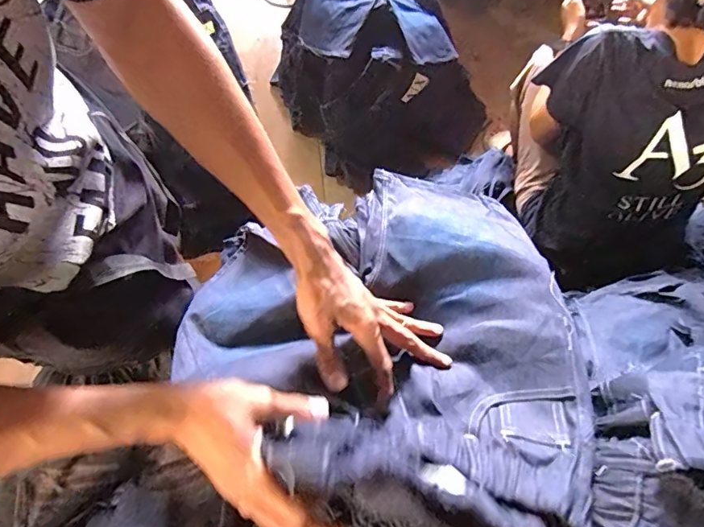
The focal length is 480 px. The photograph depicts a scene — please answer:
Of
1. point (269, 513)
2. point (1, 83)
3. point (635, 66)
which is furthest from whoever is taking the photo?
point (635, 66)

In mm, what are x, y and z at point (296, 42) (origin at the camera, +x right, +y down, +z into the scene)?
(-186, -731, 1542)

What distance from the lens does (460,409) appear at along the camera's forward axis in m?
0.504

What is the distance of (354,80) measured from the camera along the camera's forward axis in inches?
56.73

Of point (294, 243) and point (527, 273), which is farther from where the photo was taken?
point (527, 273)

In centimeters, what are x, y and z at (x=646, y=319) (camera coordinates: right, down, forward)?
(51.0, 9.4, 87.3)

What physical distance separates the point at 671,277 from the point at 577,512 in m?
0.696

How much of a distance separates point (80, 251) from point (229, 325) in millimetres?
248

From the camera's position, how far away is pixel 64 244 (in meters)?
0.375

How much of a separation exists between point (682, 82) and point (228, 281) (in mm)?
911

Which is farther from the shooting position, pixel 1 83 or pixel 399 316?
pixel 399 316

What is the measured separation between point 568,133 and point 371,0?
700 millimetres

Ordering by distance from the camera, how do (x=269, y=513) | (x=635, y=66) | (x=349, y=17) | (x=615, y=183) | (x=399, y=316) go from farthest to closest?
1. (x=349, y=17)
2. (x=615, y=183)
3. (x=635, y=66)
4. (x=399, y=316)
5. (x=269, y=513)

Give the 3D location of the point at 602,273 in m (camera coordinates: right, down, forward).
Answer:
(0.619, 0.023, 1.232)

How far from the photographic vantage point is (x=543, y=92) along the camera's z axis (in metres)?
1.117

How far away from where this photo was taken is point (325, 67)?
4.851ft

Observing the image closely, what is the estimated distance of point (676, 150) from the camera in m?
0.967

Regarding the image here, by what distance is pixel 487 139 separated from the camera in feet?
5.787

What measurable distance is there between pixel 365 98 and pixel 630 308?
938 millimetres

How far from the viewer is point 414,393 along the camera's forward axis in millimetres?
506

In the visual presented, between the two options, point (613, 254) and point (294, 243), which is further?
point (613, 254)

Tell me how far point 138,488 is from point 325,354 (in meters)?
0.350

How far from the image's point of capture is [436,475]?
0.408 meters
